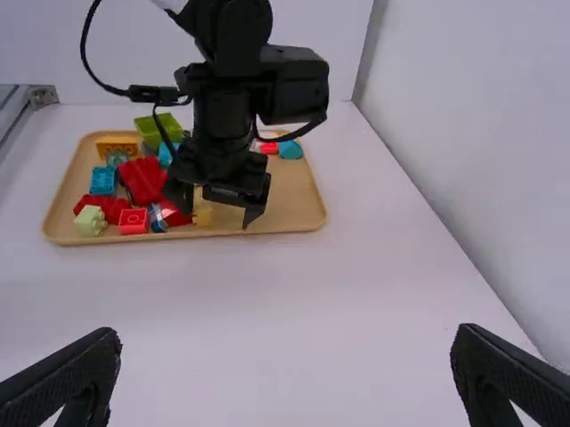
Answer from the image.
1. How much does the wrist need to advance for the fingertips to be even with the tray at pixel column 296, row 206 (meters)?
0.414
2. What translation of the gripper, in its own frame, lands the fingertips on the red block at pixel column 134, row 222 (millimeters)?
196 left / 127 down / 325 forward
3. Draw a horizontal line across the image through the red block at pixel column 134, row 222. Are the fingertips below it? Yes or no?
Yes.
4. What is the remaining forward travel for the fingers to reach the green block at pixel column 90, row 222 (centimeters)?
30.8
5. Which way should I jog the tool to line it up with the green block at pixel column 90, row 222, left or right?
left
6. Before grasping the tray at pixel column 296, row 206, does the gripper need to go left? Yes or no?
No.
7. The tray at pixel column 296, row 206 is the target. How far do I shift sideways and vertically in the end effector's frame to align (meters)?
0.013 right / 0.144 down
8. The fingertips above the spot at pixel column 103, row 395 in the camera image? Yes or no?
Yes.
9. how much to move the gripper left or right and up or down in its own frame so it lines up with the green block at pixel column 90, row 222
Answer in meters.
0.242 left / 0.118 down
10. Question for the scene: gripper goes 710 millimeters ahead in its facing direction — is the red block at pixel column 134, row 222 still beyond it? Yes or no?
No.
